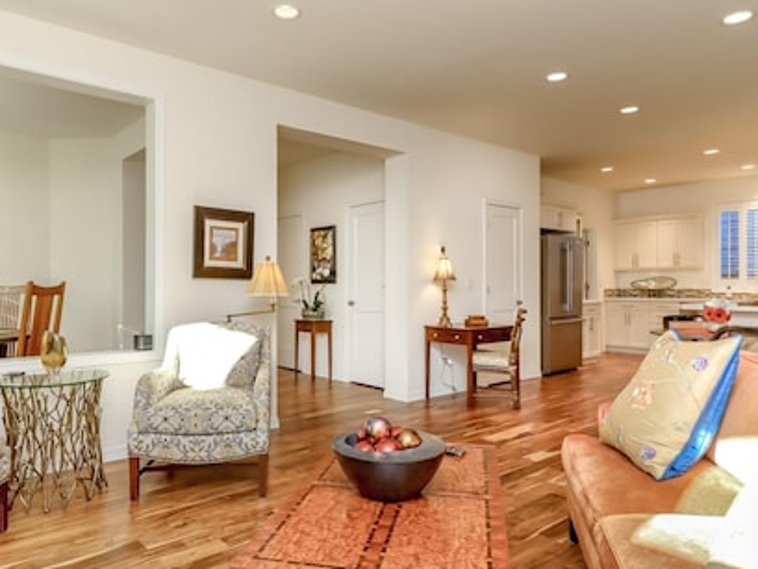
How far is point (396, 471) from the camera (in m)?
1.624
